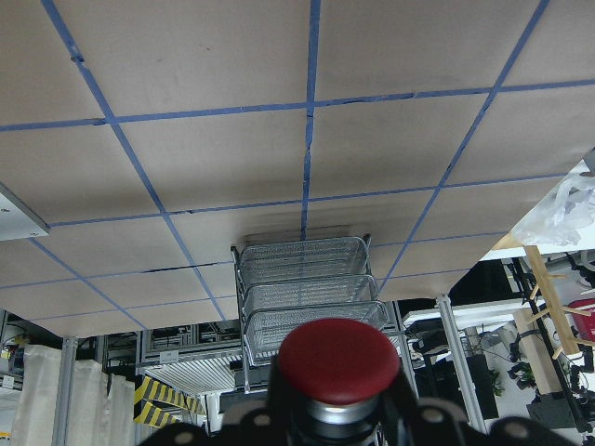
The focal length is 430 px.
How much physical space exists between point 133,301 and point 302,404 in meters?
1.073

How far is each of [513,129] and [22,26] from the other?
2.037 feet

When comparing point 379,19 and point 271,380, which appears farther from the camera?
point 379,19

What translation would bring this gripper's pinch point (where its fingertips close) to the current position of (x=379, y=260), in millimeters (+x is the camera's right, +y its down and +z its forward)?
(183, 31, 900)

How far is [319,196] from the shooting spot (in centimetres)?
74.1

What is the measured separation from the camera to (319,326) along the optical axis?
5.83 inches

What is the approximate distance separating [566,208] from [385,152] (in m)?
0.581

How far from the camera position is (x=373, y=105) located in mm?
550

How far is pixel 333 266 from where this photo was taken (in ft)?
3.064

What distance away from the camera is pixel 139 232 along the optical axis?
2.555ft

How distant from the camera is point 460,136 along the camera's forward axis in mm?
634

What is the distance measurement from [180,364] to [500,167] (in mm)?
1714

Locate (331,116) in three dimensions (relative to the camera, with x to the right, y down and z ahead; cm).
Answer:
(4.1, -14.1, 56.1)

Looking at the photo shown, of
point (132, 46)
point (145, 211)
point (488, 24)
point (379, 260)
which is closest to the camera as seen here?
point (132, 46)

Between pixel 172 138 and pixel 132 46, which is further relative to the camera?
pixel 172 138

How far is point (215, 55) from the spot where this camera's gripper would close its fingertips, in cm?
38.8

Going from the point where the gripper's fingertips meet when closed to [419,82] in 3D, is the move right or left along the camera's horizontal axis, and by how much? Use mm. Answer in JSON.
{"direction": "right", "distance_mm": 133}

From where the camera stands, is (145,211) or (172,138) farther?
(145,211)

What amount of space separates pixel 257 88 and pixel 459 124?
29.5 cm

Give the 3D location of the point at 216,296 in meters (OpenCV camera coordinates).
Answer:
(-0.224, 0.193, 1.151)

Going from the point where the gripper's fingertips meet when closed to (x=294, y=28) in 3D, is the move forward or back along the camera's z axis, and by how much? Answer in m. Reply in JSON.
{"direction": "forward", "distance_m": 0.273}

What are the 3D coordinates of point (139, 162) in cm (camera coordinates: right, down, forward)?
(-22.1, -8.6, 59.5)

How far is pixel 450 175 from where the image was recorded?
731 mm

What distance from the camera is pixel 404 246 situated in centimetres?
99.9

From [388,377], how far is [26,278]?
0.969 meters

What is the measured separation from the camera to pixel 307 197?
0.739m

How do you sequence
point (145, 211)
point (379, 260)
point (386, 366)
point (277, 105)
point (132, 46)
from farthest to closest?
point (379, 260) > point (145, 211) > point (277, 105) > point (132, 46) > point (386, 366)
